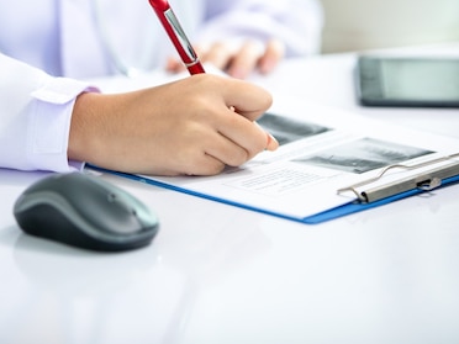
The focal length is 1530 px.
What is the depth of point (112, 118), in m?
1.054
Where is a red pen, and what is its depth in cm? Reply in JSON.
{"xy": [175, 32], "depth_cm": 108.6}
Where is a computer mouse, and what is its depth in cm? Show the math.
Location: (85, 213)
Edge pixels: (16, 200), (158, 227)
Span in pixels = sqrt((158 - 16)^2 + (227 - 200)^2) = 145 px
Physical span: about 8.6 cm
Depth = focal length * physical span / span in pixels = 1530 * 8.6 / 145 = 90.7 cm
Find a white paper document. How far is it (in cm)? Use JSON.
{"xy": [322, 159], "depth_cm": 106.5}
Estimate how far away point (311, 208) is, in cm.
97.1
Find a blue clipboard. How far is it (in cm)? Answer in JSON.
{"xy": [343, 207], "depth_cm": 98.1}
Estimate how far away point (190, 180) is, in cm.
103.8
